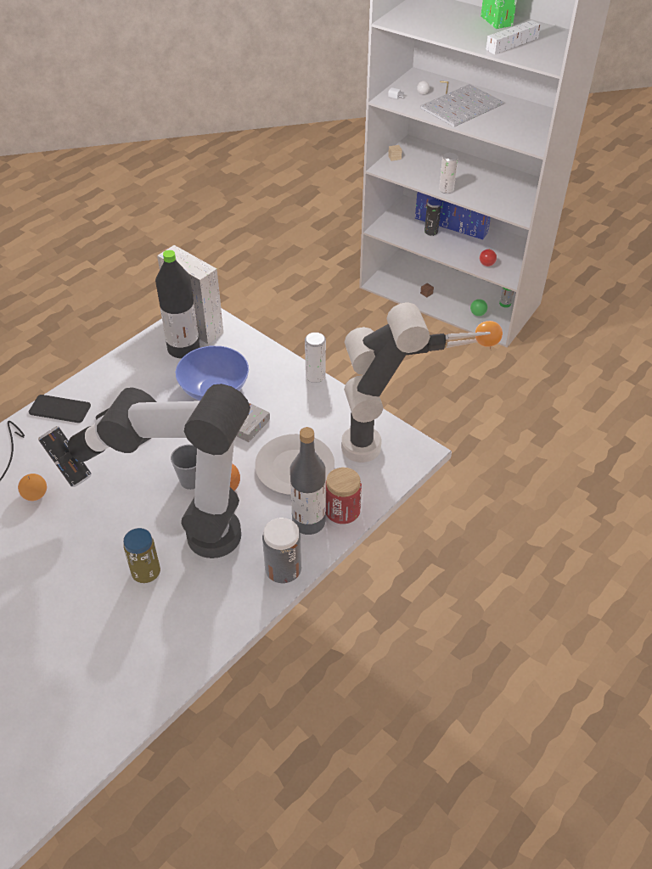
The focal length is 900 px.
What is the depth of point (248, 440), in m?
2.199
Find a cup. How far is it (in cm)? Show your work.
Location: (185, 465)
Edges: (183, 445), (183, 487)
Size in the image = 487 - 445 = 42 px
Physical size ≈ 9.9 cm
Depth = focal length × physical size / size in the image = 900 × 9.9 / 42 = 212.1 cm
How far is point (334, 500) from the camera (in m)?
1.976
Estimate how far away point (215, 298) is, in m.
2.369
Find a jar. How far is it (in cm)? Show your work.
Location: (141, 555)
Edges: (127, 559), (155, 551)
Size in the image = √((155 - 127)² + (559 - 551)²) = 29 px
Physical size ≈ 5.9 cm
Depth = focal length × physical size / size in the image = 900 × 5.9 / 29 = 183.1 cm
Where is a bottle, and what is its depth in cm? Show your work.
Location: (177, 307)
Edges: (159, 306), (193, 301)
Size in the image = √((193 - 159)² + (306 - 301)²) = 34 px
Physical size ≈ 8.6 cm
Depth = focal length × physical size / size in the image = 900 × 8.6 / 34 = 227.6 cm
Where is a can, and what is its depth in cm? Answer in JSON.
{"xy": [59, 450], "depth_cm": 196.4}
